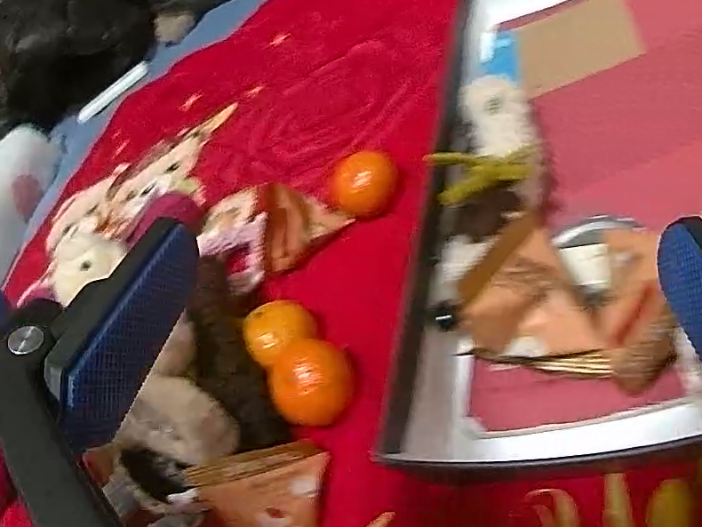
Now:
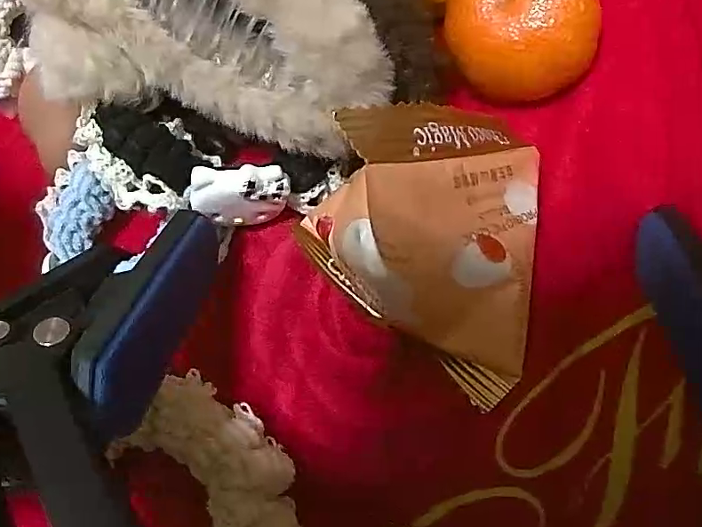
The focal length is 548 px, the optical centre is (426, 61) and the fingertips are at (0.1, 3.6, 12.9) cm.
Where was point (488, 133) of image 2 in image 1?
[282, 456]
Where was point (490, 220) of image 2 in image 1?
[277, 500]
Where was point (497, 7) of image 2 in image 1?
[286, 385]
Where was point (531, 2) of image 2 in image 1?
[301, 380]
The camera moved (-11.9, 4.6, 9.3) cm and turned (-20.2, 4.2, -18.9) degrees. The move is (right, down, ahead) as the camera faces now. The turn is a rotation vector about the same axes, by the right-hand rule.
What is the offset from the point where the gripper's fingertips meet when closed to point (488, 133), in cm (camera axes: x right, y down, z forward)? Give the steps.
Match in image 1: (282, 456)
Lens distortion: too large to triangulate
Depth by eye: about 11.1 cm
Right of the camera = (x - centre x) * depth / focal length = (488 - 426) * 11.1 / 548 = 1.3 cm
Down from the camera = (y - centre y) * depth / focal length = (133 - 61) * 11.1 / 548 = 1.5 cm
Offset = (right, down, depth) - fingertips = (1.3, 1.5, 11.1) - (0.1, 3.6, 12.9) = (1.2, -2.1, -1.8) cm
Between the fingers? no
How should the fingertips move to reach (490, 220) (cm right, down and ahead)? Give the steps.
Match in image 1: (277, 500)
Lens distortion: too large to triangulate
Depth by eye: about 9.6 cm
Right of the camera = (x - centre x) * depth / focal length = (490 - 426) * 9.6 / 548 = 1.1 cm
Down from the camera = (y - centre y) * depth / focal length = (220 - 61) * 9.6 / 548 = 2.8 cm
Offset = (right, down, depth) - fingertips = (1.1, 2.8, 9.6) - (0.1, 3.6, 12.9) = (1.0, -0.8, -3.3) cm
Between the fingers? maybe
